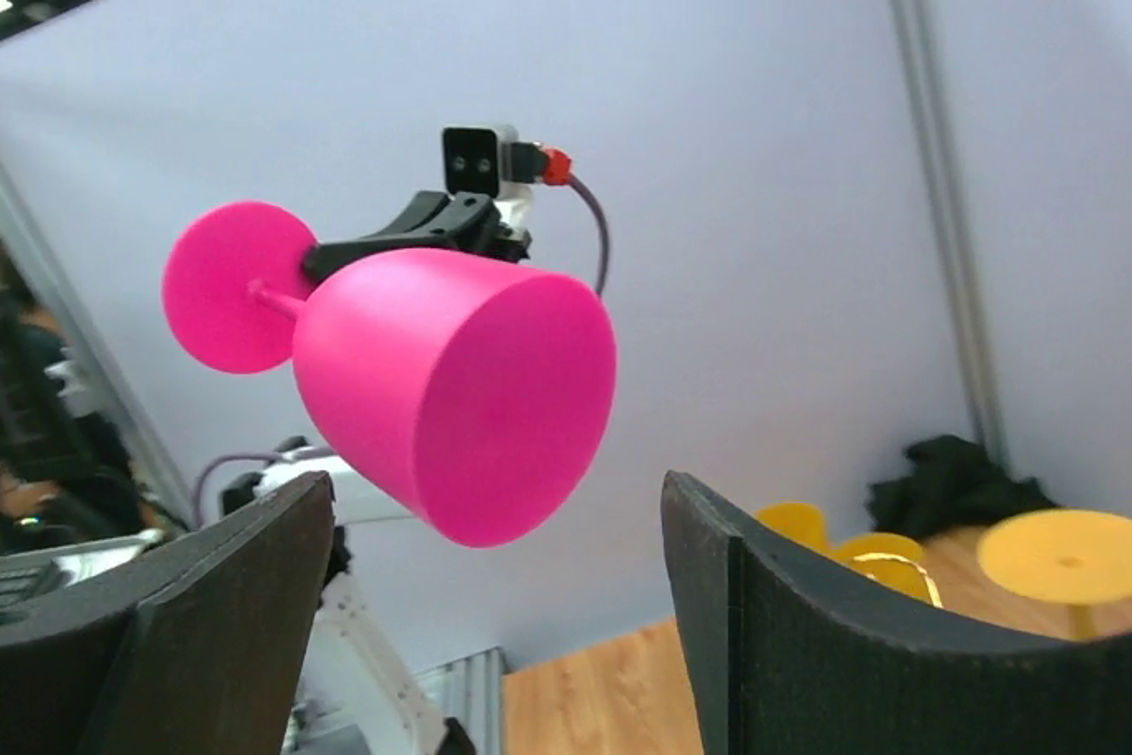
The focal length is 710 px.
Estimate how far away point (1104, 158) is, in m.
0.629
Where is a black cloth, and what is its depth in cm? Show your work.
Position in the image: (955, 492)
Edge pixels: (946, 436), (967, 525)
Apparent size = sqrt((967 - 946)**2 + (525 - 436)**2) = 91 px
Actual size ~ 11.2 cm
Distance from the camera = focal length * actual size / apparent size = 710 * 11.2 / 91 = 87.4 cm
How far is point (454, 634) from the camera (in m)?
1.001
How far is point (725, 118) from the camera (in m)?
0.808
